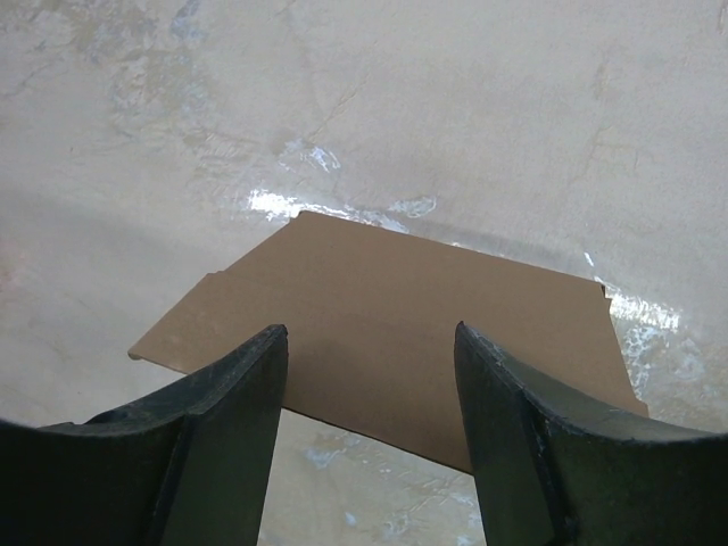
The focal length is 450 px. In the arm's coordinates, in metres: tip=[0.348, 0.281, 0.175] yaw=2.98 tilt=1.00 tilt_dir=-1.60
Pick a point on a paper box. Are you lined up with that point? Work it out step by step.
Paper box: pixel (370, 300)
Spot straight below the gripper: (389, 332)
Error right in the image ≈ -0.011 m
Error up in the image ≈ 0.014 m
Image right, in the arm's axes = (cos(yaw), sin(yaw)) = (cos(2.98), sin(2.98)) = (-0.987, 0.161)
Image up, in the arm's axes = (-sin(yaw), cos(yaw)) = (-0.161, -0.987)
Move = error right × image right + error up × image up = -0.011 × (-0.987, 0.161) + 0.014 × (-0.161, -0.987) = (0.009, -0.016) m
New position = tip + move = (0.348, 0.281) + (0.009, -0.016) = (0.357, 0.265) m
Distance to move = √(0.009² + (-0.016)²) = 0.018 m
Lined up (within 0.02 m)? 0.018 < 0.02, so yes
